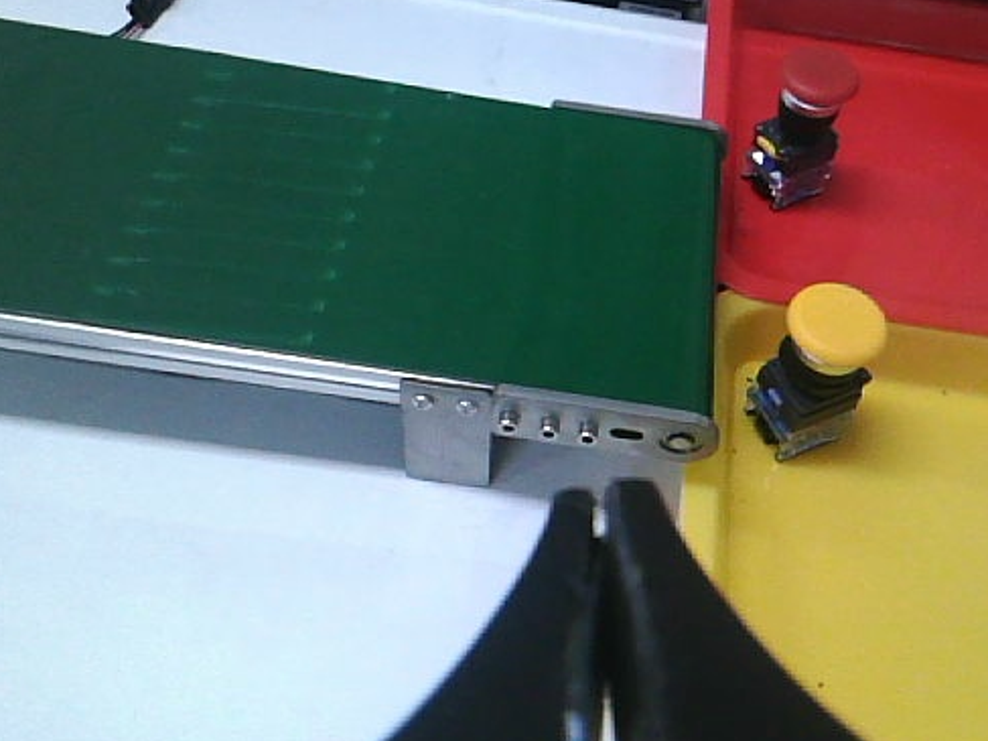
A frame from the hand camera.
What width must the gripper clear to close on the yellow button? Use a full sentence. Side to side, the width of the yellow button is about 3.6 cm.
